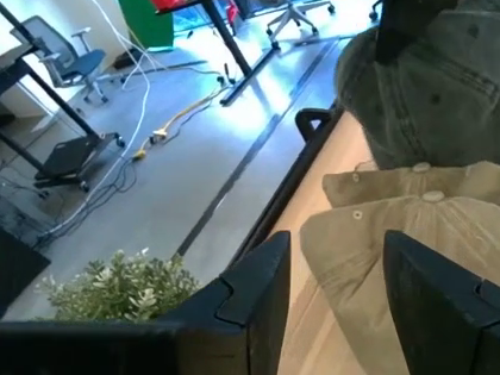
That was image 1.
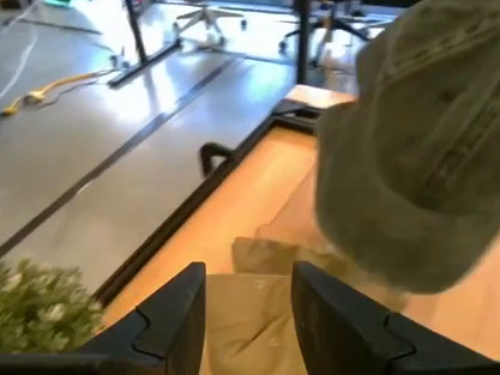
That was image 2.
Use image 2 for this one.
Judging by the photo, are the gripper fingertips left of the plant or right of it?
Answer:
Right
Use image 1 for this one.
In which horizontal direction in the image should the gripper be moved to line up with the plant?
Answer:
Left
